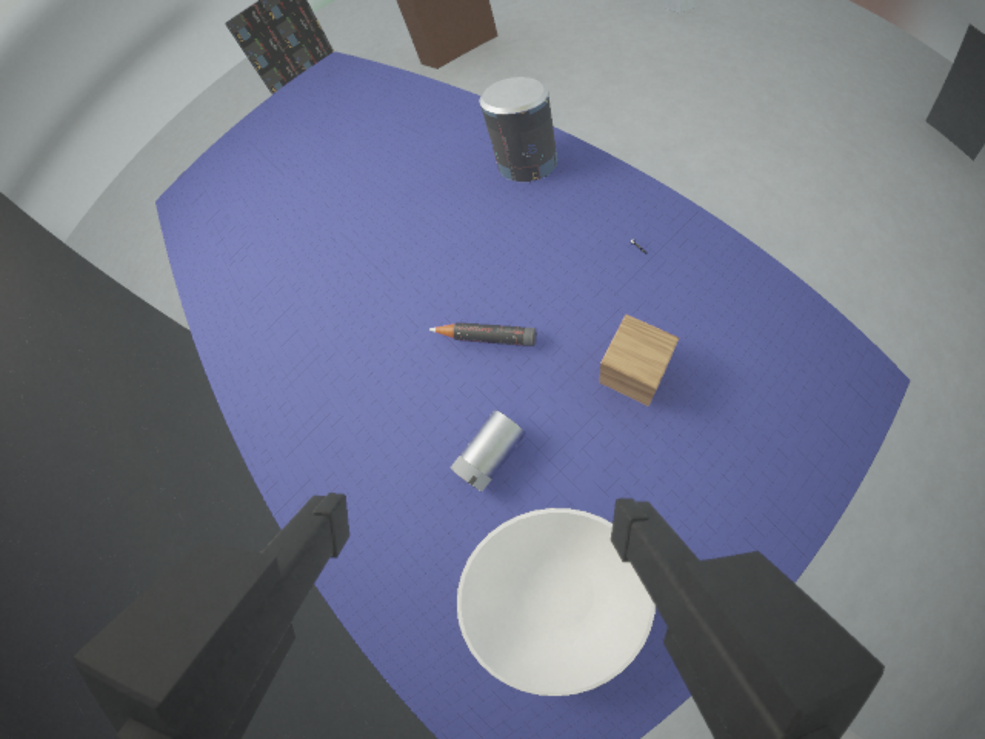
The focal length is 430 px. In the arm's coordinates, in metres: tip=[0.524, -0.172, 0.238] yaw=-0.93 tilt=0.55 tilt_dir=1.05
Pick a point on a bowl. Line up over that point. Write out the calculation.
Bowl: at (553, 604)
Spot straight below the gripper: (538, 528)
Gap right in the image: about 0.010 m
Gap up in the image: about -0.062 m
Image right, in the arm's axes = (cos(yaw), sin(yaw)) = (cos(-0.93), sin(-0.93)) = (0.598, -0.802)
Image up, in the arm's axes = (-sin(yaw), cos(yaw)) = (0.802, 0.598)
Move = gap right * image right + gap up * image up = 0.010 * (0.598, -0.802) + (-0.062) * (0.802, 0.598) = (-0.044, -0.045) m
New position = tip + move = (0.524, -0.172) + (-0.044, -0.045) = (0.480, -0.217) m
Length of the move = sqrt((-0.044)^2 + (-0.045)^2) = 0.063 m
Lined up before moving (within 0.02 m)? 0.063 >= 0.02, so no
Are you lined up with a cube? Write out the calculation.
Cube: at (637, 359)
Spot straight below the gripper: (538, 528)
Gap right in the image: about 0.082 m
Gap up in the image: about 0.125 m
Image right, in the arm's axes = (cos(yaw), sin(yaw)) = (cos(-0.93), sin(-0.93)) = (0.598, -0.802)
Image up, in the arm's axes = (-sin(yaw), cos(yaw)) = (0.802, 0.598)
Move = gap right * image right + gap up * image up = 0.082 * (0.598, -0.802) + 0.125 * (0.802, 0.598) = (0.149, 0.009) m
New position = tip + move = (0.524, -0.172) + (0.149, 0.009) = (0.673, -0.163) m
Length of the move = sqrt(0.149^2 + 0.009^2) = 0.149 m
Lined up (within 0.02 m)? 0.149 >= 0.02, so no
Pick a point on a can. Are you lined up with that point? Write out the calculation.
Can: at (520, 128)
Spot straight below the gripper: (538, 528)
Gap right in the image: about 0.002 m
Gap up in the image: about 0.377 m
Image right, in the arm's axes = (cos(yaw), sin(yaw)) = (cos(-0.93), sin(-0.93)) = (0.598, -0.802)
Image up, in the arm's axes = (-sin(yaw), cos(yaw)) = (0.802, 0.598)
Move = gap right * image right + gap up * image up = 0.002 * (0.598, -0.802) + 0.377 * (0.802, 0.598) = (0.304, 0.224) m
New position = tip + move = (0.524, -0.172) + (0.304, 0.224) = (0.828, 0.052) m
Length of the move = sqrt(0.304^2 + 0.224^2) = 0.378 m
Lined up (within 0.02 m)? 0.378 >= 0.02, so no
